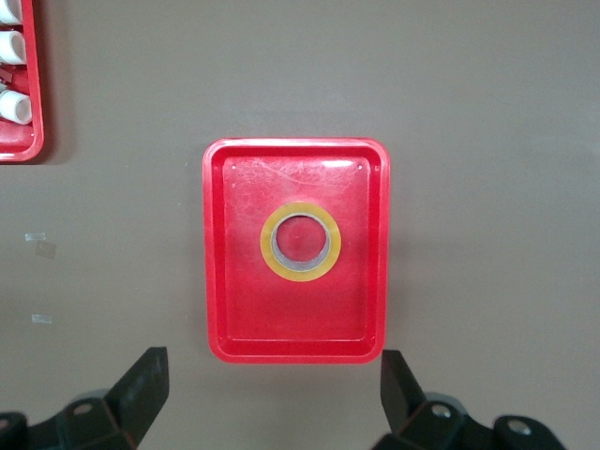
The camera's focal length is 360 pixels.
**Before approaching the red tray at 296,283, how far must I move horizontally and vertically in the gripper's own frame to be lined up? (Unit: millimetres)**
Move the gripper 6 millimetres right and 74 millimetres down.

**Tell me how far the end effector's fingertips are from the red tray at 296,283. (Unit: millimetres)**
398 millimetres from the fingertips.

